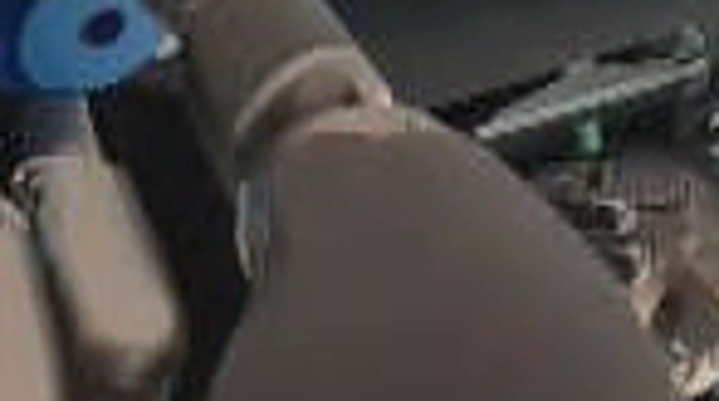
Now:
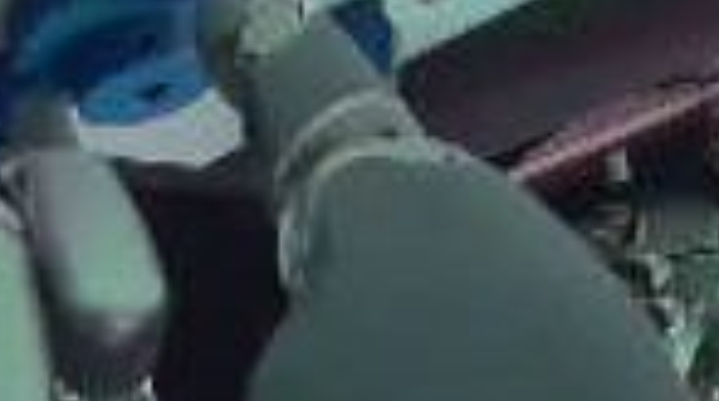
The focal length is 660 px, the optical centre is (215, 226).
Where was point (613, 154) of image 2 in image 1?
[583, 122]
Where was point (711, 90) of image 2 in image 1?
[686, 69]
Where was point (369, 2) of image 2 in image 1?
out of view
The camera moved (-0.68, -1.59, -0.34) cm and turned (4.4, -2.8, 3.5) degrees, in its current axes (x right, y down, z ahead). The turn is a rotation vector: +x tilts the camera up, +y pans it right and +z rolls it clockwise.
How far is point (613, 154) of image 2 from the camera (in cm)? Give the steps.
Same point in image 1: (583, 122)
Lens distortion: too large to triangulate
Depth by eye ≈ 144.6 cm
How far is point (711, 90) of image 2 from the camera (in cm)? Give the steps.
Same point in image 1: (686, 69)
Lens distortion: too large to triangulate
Depth by eye ≈ 124.1 cm
